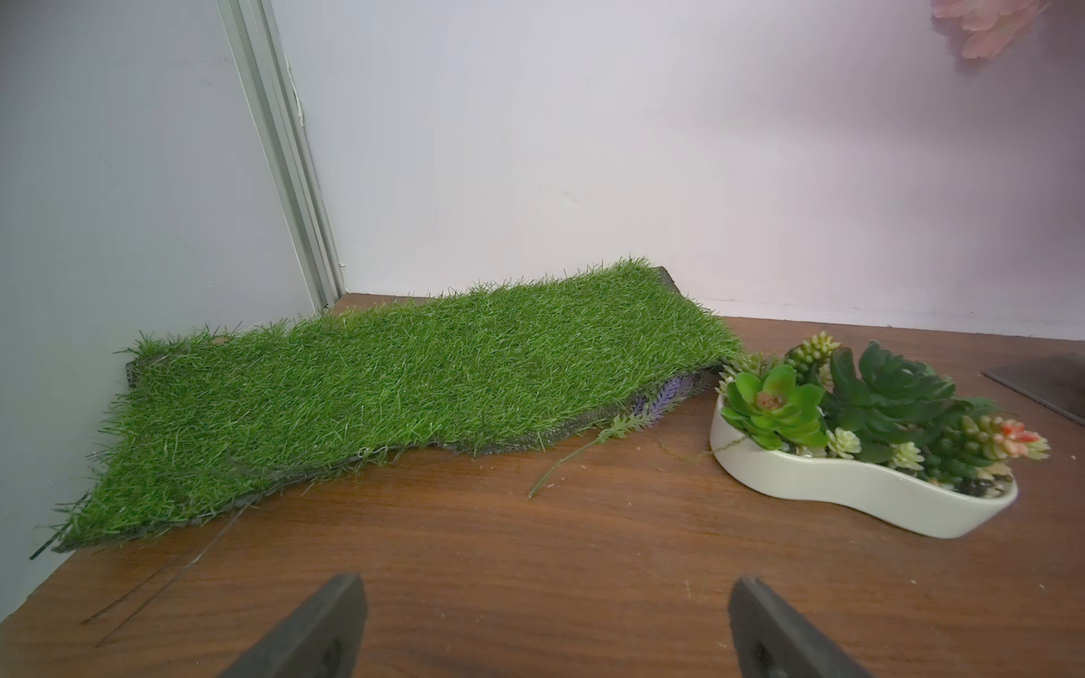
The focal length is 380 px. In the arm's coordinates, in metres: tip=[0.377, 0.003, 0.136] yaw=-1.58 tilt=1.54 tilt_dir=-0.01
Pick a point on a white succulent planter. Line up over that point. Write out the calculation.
White succulent planter: at (921, 507)
Going straight down, the gripper lands: below the image
Offset right in the image ≈ 0.230 m
Offset up in the image ≈ 0.103 m
Image right, in the arm's axes = (cos(yaw), sin(yaw)) = (cos(-1.58), sin(-1.58)) = (-0.009, -1.000)
Image up, in the arm's axes = (-sin(yaw), cos(yaw)) = (1.000, -0.009)
Move = offset right × image right + offset up × image up = 0.230 × (-0.009, -1.000) + 0.103 × (1.000, -0.009) = (0.101, -0.231) m
Target = tip + move = (0.377, 0.003) + (0.101, -0.231) = (0.478, -0.228) m
Distance to move = √(0.101² + (-0.231)²) = 0.252 m
Lined up to begin with (within 0.02 m)? 0.252 ≥ 0.02, so no
